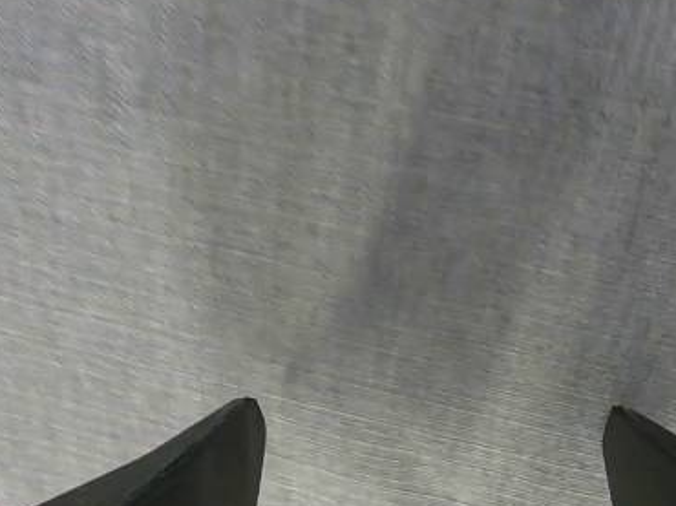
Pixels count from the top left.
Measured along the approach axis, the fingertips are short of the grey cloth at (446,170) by 3 cm.
